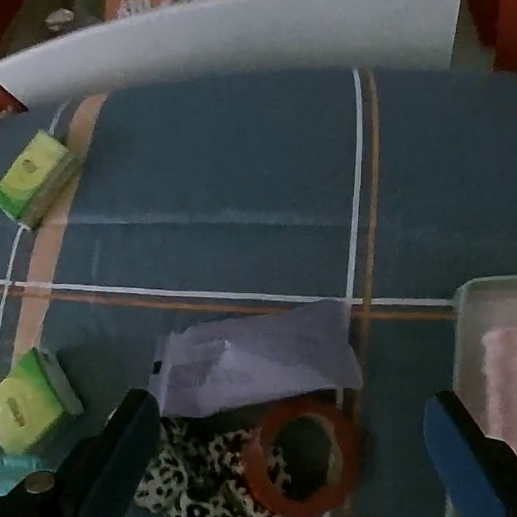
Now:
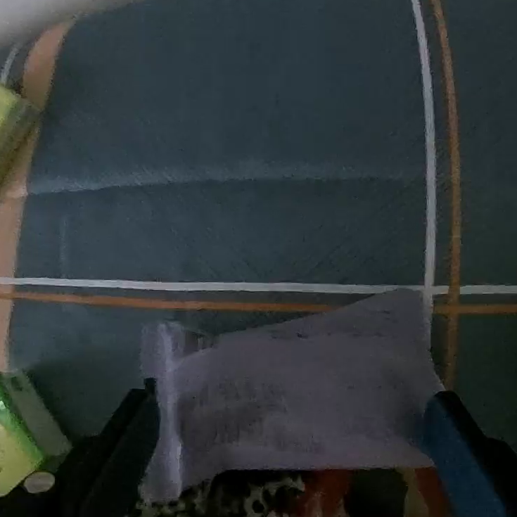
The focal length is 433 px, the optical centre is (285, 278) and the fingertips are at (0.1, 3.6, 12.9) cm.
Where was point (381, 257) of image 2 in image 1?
[317, 278]
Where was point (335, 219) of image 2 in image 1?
[286, 251]
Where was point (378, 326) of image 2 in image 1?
[312, 324]
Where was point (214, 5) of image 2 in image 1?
[214, 92]
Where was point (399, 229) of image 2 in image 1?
[330, 259]
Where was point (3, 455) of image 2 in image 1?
[28, 412]
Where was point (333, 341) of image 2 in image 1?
[279, 334]
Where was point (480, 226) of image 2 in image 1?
[390, 258]
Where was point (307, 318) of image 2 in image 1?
[261, 317]
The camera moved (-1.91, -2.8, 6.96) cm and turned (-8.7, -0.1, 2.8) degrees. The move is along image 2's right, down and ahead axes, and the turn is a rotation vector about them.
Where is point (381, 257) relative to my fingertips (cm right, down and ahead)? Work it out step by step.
Match in image 1: (317, 278)
Lens distortion: small
With the camera's turn undone = (317, 278) rotated by (8.7, 0.1, -2.8) degrees = (316, 210)
Parallax in x = 316 − 381 = -65 px
Pixels from centre = 316 − 285 = 31 px
Depth = (focal length × move right − pixels from centre × move ahead) / parallax = (433 × (-1.91) − 31 × 6.96) / (-65) = (-827.03 − 215.76) / (-65) = -1042.79 / (-65) = 16.0 cm
Right of the camera = (x − centre x) × depth / focal length = (381 − 285) × 16.0 / 433 = 3.5 cm
Down from the camera = (y − centre y) × depth / focal length = (257 − 278) × 16.0 / 433 = -0.8 cm
Offset = (right, down, depth) − fingertips = (3.5, -0.8, 16.0) − (0.1, 3.6, 12.9) = (3.4, -4.4, 3.1) cm
Between the fingers? no
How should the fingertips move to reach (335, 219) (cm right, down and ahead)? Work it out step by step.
Match in image 1: (286, 251)
Lens distortion: small
With the camera's turn undone = (286, 251) rotated by (8.7, 0.1, -2.8) degrees = (284, 184)
Parallax in x = 284 − 335 = -51 px
Pixels from centre = 284 − 285 = -1 px
Depth = (focal length × move right − pixels from centre × move ahead) / parallax = (433 × (-1.91) − (-1) × 6.96) / (-51) = (-827.03 − (-6.96)) / (-51) = -820.07 / (-51) = 16.1 cm
Right of the camera = (x − centre x) × depth / focal length = (335 − 285) × 16.1 / 433 = 1.9 cm
Down from the camera = (y − centre y) × depth / focal length = (219 − 278) × 16.1 / 433 = -2.2 cm
Offset = (right, down, depth) − fingertips = (1.9, -2.2, 16.1) − (0.1, 3.6, 12.9) = (1.8, -5.8, 3.2) cm
Between the fingers? no
